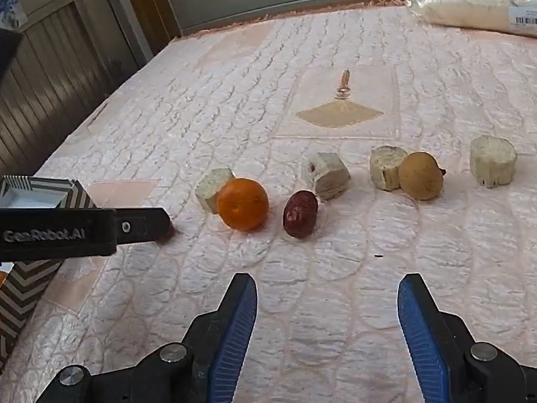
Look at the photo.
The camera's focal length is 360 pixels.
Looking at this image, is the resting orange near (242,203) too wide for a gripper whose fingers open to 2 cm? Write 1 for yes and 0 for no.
1
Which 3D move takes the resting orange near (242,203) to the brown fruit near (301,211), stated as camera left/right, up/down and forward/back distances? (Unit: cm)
right: 3.4 / down: 0.4 / back: 0.5
